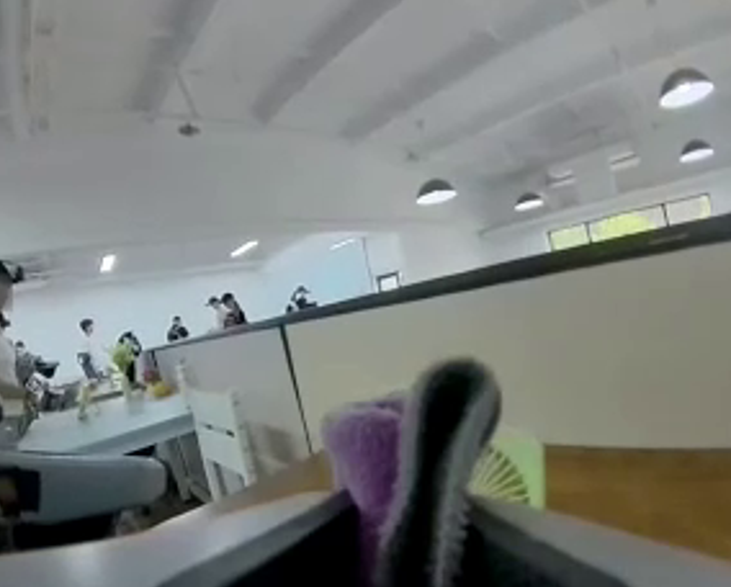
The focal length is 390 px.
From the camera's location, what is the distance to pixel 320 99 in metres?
4.414

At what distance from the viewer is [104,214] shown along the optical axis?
13.243ft

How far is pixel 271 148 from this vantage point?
4.895m

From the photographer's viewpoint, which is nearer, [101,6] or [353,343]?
[353,343]

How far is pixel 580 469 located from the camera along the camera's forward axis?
43.0 cm

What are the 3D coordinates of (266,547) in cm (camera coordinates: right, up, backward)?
(-2.1, -5.2, -7.1)

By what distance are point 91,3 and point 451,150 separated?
15.815 feet

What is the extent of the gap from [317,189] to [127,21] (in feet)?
10.054

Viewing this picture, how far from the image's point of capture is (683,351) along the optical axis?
1.240 ft

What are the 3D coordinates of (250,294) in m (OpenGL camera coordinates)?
(-1.792, -0.019, -5.994)

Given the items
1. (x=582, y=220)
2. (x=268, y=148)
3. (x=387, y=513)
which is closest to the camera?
(x=387, y=513)

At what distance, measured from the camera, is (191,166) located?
4438mm

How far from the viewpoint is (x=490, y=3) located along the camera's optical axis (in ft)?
10.329

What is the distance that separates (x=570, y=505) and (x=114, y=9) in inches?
158.27

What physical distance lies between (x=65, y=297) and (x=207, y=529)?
6476 millimetres

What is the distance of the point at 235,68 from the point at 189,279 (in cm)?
331.1

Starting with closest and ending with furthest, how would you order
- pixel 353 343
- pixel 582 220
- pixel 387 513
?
pixel 387 513
pixel 353 343
pixel 582 220

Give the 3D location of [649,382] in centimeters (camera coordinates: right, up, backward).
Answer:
(36.0, -11.4, -41.1)

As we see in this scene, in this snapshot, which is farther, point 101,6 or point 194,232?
point 194,232

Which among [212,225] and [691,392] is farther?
[212,225]

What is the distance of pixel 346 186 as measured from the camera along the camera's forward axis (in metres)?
5.469

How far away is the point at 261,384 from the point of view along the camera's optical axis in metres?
1.195

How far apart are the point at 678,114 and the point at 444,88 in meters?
3.724
